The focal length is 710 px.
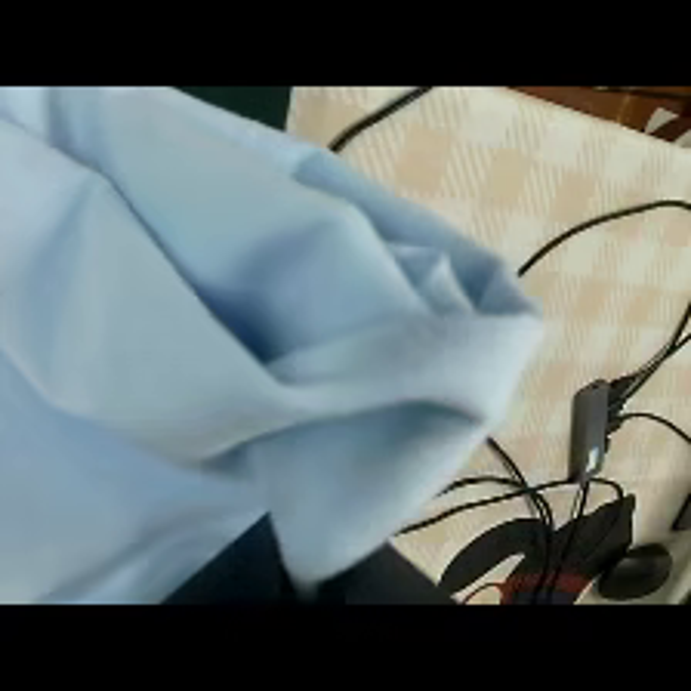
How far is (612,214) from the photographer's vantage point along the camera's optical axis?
566 mm

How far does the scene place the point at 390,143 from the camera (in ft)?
1.386

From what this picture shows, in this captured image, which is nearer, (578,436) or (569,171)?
(569,171)

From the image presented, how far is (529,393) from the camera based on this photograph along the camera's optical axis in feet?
1.985

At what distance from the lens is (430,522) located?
607 mm

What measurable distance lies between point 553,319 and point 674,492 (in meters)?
0.395

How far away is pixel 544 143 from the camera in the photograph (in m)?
0.493

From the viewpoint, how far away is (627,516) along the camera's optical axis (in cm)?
80.5

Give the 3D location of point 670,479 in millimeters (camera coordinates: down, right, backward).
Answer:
(111, 431, -824)

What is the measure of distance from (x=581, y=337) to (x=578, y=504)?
0.207 m

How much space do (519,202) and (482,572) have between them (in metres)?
0.361

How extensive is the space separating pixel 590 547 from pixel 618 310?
0.298 m

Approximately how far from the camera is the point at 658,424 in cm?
75.7

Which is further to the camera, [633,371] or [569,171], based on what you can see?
[633,371]

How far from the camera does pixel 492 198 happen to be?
48.6 cm

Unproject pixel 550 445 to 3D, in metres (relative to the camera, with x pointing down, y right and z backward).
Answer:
(0.057, 0.232, -0.656)

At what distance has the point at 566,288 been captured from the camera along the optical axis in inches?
22.56

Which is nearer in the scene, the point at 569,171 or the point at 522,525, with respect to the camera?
the point at 569,171

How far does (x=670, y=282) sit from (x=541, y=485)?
8.75 inches

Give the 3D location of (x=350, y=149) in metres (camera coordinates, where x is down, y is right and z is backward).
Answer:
(-0.135, 0.029, -0.408)

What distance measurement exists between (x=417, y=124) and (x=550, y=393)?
0.295 meters
